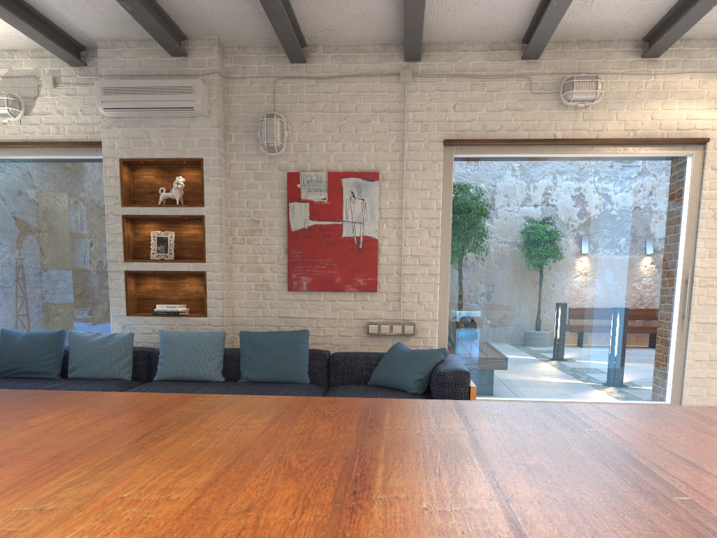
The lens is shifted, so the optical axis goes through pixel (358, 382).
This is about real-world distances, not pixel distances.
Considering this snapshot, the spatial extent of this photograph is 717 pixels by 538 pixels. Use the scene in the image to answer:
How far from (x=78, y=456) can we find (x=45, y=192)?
531 centimetres

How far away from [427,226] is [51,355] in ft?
10.3

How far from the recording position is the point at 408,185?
4.91 meters

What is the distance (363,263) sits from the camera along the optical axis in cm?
500

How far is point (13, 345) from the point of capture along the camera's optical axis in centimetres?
475

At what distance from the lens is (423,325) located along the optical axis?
5074 mm

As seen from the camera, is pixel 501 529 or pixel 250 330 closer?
pixel 501 529

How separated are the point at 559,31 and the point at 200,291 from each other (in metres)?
3.43

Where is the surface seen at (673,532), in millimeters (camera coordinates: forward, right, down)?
(553, 286, 135)

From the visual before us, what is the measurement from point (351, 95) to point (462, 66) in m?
0.89

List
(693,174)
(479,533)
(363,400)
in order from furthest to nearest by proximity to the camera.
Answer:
(693,174)
(363,400)
(479,533)

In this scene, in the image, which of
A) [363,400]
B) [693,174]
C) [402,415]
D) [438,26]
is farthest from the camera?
[693,174]

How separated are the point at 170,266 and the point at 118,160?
0.92 metres

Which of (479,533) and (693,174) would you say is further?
(693,174)

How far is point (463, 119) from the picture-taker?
15.8 feet

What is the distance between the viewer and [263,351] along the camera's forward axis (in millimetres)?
4591

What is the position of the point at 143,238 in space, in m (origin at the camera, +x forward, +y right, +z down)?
(5.13, -1.80, -1.21)

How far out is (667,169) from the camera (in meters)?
4.85

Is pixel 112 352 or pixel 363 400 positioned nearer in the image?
pixel 363 400

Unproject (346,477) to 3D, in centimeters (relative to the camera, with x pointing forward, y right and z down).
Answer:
(70, -1, 11)

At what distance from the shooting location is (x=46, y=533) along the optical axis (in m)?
0.53

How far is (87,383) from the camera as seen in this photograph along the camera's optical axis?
14.8ft

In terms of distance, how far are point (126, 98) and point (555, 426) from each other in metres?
4.73
